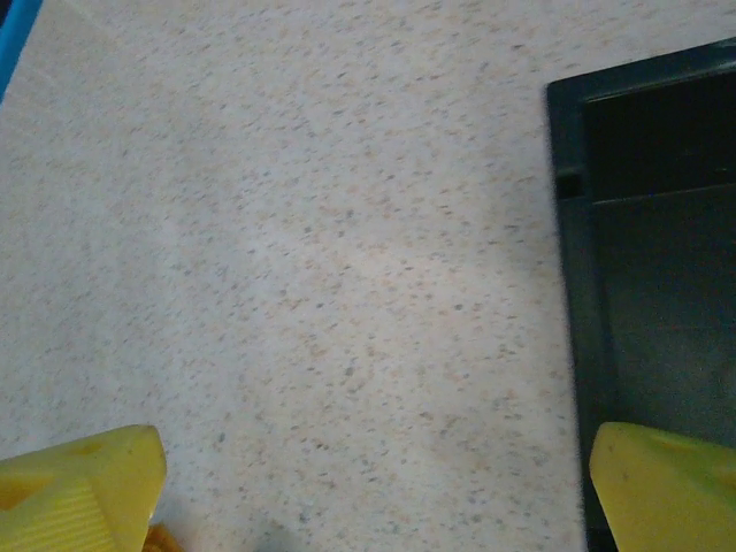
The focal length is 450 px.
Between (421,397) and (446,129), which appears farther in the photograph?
(446,129)

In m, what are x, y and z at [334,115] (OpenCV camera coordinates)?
(-0.021, -0.098, 0.265)

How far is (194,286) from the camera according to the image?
281 mm

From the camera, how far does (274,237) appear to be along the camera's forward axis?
0.263 m

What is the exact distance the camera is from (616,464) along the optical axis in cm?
8.5

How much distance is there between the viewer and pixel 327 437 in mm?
220

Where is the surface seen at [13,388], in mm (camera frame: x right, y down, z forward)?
(-267, 81, 334)

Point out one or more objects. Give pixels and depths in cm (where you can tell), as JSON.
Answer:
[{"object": "black bin", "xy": [656, 288], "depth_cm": 17.6}, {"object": "orange scrap", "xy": [161, 538]}]

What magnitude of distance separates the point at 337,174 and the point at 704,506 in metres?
0.222

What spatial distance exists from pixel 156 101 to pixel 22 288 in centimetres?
18.6

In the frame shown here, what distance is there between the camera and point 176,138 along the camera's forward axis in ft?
1.052

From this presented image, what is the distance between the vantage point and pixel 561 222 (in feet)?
0.450

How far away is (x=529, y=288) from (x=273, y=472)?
15.6 cm

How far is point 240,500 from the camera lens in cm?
23.3

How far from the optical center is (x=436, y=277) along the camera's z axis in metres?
0.215

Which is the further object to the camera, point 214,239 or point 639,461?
point 214,239

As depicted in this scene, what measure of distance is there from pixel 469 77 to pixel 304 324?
0.157 m

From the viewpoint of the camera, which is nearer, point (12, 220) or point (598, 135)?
point (598, 135)
